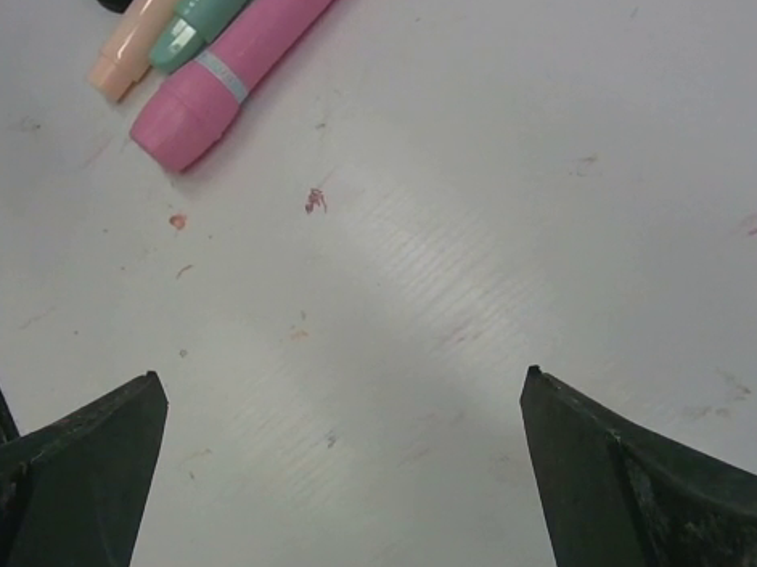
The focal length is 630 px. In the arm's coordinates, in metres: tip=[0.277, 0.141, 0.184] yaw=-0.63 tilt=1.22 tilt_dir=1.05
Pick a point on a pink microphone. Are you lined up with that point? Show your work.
Pink microphone: at (193, 110)
Spot straight below the gripper: (456, 458)
Error right in the image ≈ -0.137 m
Error up in the image ≈ 0.201 m
Image right, in the arm's axes = (cos(yaw), sin(yaw)) = (cos(-0.63), sin(-0.63)) = (0.808, -0.589)
Image up, in the arm's axes = (-sin(yaw), cos(yaw)) = (0.589, 0.808)
Move = error right · image right + error up · image up = -0.137 · (0.808, -0.589) + 0.201 · (0.589, 0.808) = (0.008, 0.243) m
Target = tip + move = (0.277, 0.141) + (0.008, 0.243) = (0.285, 0.384) m
Length of the move = √(0.008² + 0.243²) = 0.243 m
Lined up (within 0.02 m)? 0.243 ≥ 0.02, so no
